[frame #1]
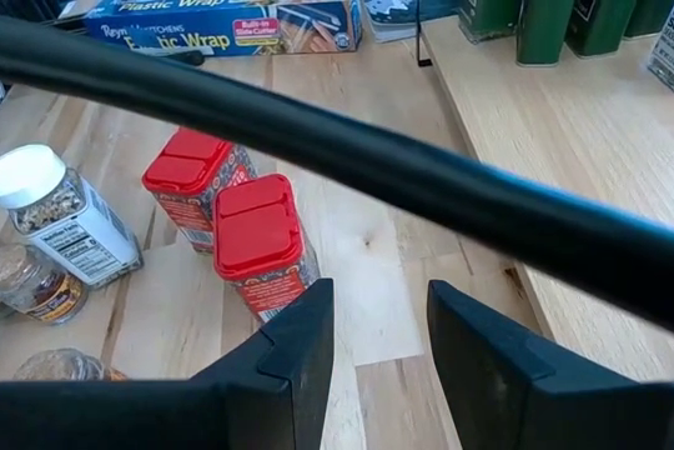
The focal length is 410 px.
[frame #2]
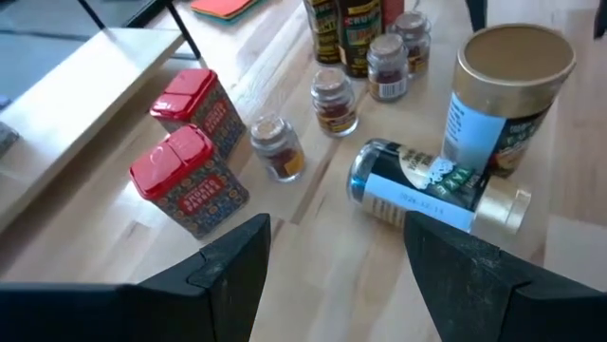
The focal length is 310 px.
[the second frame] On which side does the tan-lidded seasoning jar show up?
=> Right.
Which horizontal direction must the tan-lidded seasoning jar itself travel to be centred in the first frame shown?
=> Right.
